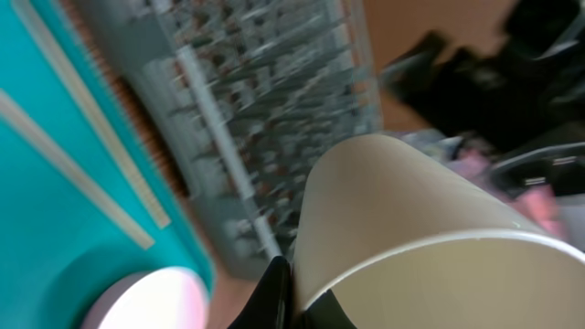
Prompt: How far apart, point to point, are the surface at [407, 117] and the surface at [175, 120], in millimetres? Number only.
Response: 733

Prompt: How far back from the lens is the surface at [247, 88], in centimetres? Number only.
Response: 44.8

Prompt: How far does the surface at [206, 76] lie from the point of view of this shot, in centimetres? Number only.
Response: 38.6

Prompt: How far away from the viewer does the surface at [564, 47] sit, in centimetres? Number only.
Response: 19.9

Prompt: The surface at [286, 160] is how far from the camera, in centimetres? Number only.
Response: 52.6

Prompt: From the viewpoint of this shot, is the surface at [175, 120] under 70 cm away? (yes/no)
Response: Yes.

